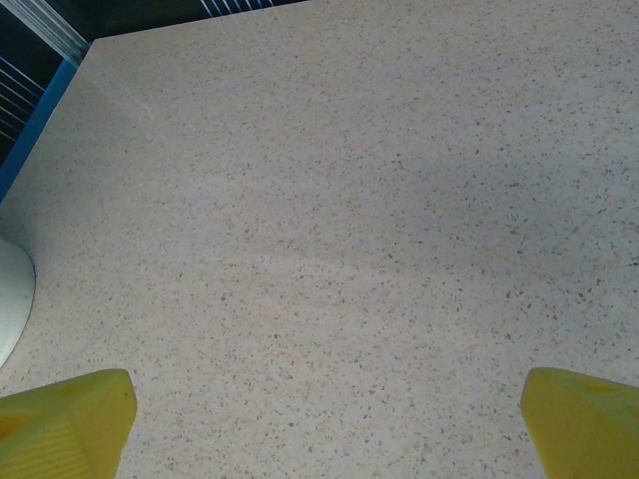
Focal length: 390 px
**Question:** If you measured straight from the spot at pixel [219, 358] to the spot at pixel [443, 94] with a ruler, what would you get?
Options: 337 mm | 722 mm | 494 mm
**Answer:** 337 mm

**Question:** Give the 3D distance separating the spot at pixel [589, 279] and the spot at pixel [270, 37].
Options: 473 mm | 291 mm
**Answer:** 473 mm

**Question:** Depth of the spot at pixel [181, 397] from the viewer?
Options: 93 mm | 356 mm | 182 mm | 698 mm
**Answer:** 356 mm

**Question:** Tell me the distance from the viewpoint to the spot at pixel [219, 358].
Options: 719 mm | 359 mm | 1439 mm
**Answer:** 359 mm

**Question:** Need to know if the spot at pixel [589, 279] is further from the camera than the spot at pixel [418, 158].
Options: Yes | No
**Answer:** No

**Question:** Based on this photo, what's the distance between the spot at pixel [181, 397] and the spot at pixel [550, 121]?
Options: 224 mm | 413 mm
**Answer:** 413 mm

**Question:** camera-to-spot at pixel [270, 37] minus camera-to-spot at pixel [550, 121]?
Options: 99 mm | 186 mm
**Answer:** 186 mm

